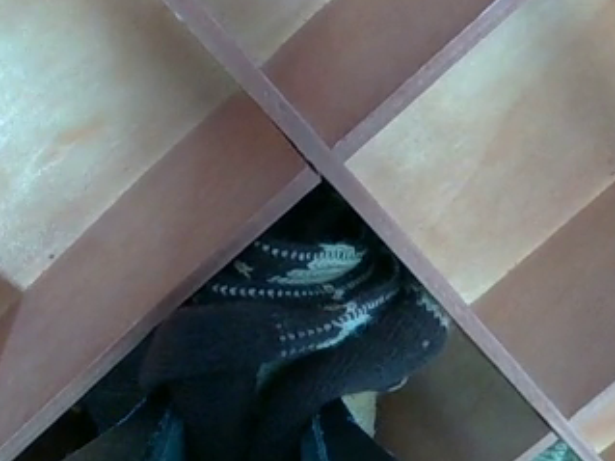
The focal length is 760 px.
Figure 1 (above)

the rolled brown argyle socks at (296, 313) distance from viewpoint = 12.6 centimeters
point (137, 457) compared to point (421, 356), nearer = Point (137, 457)
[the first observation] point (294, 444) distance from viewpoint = 9.8 centimeters
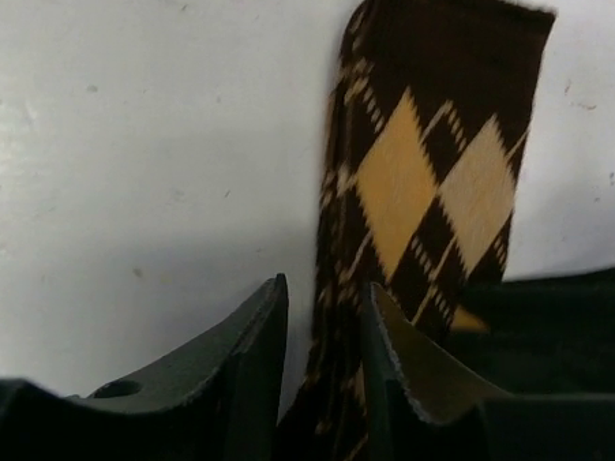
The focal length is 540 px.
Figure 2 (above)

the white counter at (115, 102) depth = 14.8 centimeters
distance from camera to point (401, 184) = 16.5 centimeters
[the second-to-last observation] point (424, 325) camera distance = 14.2 centimeters
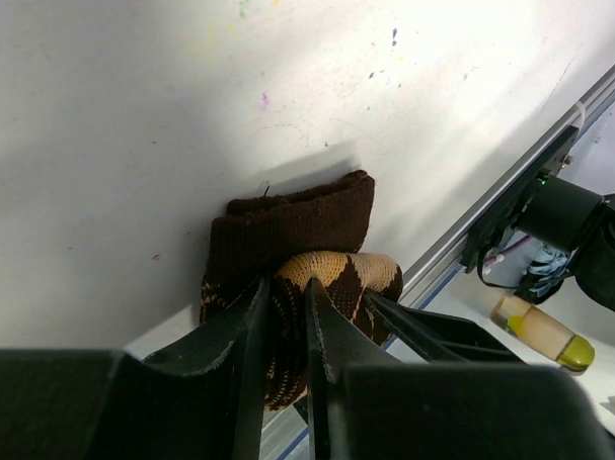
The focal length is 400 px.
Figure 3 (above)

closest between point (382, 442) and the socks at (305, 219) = Point (382, 442)
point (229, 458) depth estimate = 7.2 centimeters
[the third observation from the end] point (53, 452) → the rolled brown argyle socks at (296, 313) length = 6.1 centimeters
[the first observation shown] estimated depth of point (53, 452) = 14.6 centimeters
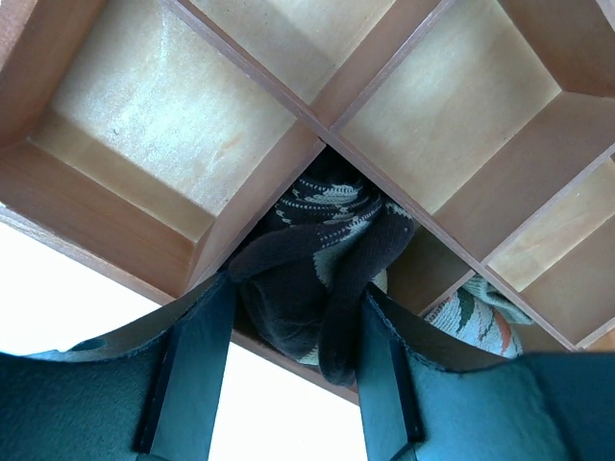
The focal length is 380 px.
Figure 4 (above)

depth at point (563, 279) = 20.7 centimeters
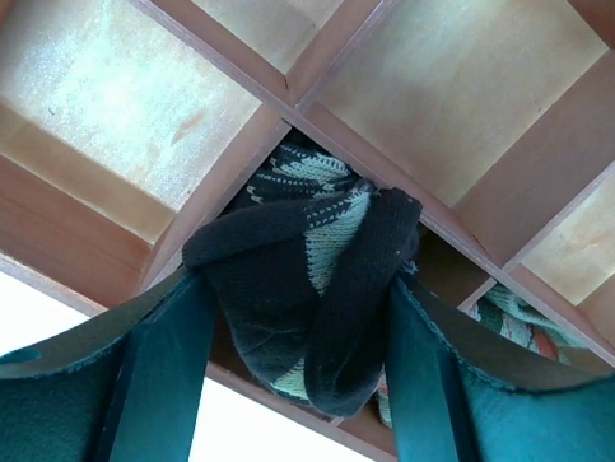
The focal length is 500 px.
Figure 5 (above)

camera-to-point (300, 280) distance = 12.8 centimeters
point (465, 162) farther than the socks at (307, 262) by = 6.4 centimeters
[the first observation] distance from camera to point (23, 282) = 15.9 centimeters
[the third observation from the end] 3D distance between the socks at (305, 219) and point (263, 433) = 17.6 centimeters
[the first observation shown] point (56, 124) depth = 14.7 centimeters
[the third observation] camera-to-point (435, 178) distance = 24.6 centimeters
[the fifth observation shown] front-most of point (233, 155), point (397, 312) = Point (397, 312)
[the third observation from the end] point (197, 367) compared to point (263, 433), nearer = Point (197, 367)
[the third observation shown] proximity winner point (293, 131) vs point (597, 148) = Point (293, 131)
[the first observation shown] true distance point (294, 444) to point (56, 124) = 8.3 centimeters
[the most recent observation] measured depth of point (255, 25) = 16.3 centimeters
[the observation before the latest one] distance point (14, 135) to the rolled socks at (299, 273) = 12.0 centimeters
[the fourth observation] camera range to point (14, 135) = 14.1 centimeters
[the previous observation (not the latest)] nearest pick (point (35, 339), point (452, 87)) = Point (452, 87)
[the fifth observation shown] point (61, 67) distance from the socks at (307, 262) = 11.1 centimeters
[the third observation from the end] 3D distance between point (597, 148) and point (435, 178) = 52.9 centimeters
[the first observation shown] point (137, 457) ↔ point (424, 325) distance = 6.7 centimeters
